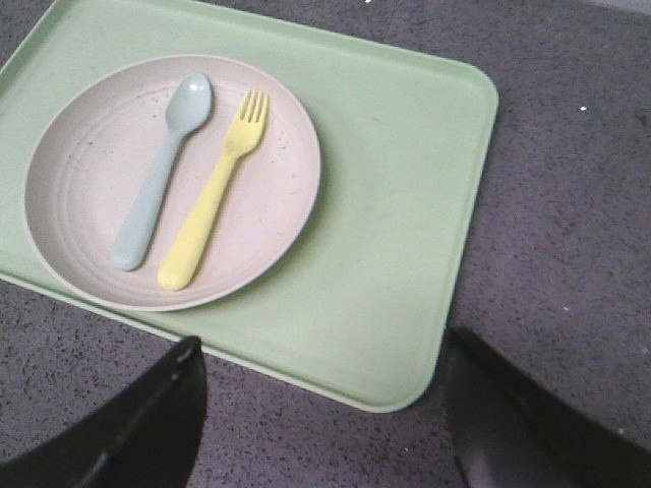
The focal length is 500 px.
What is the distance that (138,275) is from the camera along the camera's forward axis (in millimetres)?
324

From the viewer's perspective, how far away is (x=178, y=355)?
10.1cm

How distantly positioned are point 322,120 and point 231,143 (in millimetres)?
72

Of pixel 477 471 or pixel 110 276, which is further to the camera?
pixel 110 276

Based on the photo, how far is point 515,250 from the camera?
0.334m

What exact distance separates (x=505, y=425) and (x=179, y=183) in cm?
31.0

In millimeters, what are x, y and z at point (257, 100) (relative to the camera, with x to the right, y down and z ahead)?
(-49, -100, 378)

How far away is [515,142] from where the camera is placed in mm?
370

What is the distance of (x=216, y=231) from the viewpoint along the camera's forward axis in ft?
1.117

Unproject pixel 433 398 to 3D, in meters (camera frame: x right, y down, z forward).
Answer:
(0.066, 0.098, 0.296)

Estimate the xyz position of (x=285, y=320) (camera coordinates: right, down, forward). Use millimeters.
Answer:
(-23, 56, 317)

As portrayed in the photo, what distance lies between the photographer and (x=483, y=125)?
37.0cm

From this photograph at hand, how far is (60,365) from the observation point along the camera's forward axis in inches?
12.31

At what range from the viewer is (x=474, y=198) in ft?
1.100

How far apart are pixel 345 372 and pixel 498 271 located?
120 millimetres

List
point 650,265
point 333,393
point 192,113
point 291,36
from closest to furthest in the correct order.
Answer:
point 333,393 < point 650,265 < point 192,113 < point 291,36

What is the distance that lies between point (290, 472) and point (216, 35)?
0.336 meters

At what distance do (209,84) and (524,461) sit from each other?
0.357m

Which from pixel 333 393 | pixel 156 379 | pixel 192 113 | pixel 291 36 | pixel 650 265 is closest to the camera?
pixel 156 379

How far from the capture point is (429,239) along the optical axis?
0.337 metres

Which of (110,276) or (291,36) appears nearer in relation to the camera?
(110,276)

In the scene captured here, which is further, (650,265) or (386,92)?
(386,92)

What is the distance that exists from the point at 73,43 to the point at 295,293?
0.291 meters
